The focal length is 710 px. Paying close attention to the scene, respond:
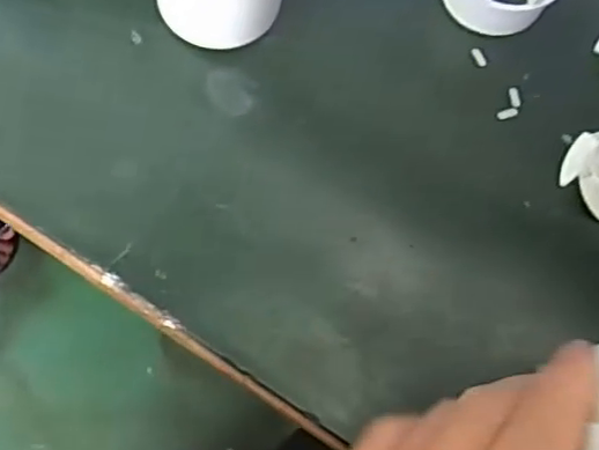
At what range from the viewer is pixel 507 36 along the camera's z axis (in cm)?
34.8

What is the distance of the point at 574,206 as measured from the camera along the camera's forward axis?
0.320m

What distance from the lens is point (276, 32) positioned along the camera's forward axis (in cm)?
34.0

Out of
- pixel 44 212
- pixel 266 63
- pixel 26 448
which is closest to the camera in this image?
pixel 44 212

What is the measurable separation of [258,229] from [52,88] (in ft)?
0.384

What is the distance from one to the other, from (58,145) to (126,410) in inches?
25.38

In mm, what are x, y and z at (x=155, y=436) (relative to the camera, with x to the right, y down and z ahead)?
(-180, 264, 866)

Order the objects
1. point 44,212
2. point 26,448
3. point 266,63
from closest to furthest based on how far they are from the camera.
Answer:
point 44,212
point 266,63
point 26,448

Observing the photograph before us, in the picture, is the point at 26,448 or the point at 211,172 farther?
the point at 26,448

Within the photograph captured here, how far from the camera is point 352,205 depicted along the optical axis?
308 mm

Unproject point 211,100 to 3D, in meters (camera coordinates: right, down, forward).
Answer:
(-0.041, -0.057, 0.321)

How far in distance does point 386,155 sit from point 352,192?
0.025 meters

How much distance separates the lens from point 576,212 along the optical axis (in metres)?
0.321

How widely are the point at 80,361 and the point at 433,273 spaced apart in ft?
2.392

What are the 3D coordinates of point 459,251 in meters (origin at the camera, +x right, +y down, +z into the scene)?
(0.066, 0.011, 0.303)

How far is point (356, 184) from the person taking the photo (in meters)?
0.316

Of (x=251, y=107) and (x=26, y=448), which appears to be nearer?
(x=251, y=107)

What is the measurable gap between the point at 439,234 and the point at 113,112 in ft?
0.506

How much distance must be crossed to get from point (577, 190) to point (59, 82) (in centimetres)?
23.5

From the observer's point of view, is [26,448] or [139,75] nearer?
[139,75]

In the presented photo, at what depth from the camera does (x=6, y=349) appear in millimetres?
964

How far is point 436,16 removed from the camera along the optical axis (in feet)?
1.144

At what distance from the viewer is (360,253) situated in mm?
302
